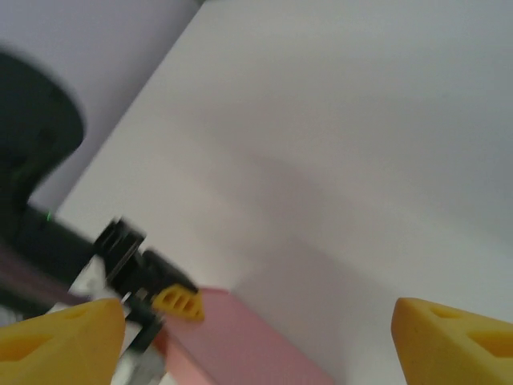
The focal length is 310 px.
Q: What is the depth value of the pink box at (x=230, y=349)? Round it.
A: 0.22 m.
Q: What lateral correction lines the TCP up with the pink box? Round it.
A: Left 0.02 m.
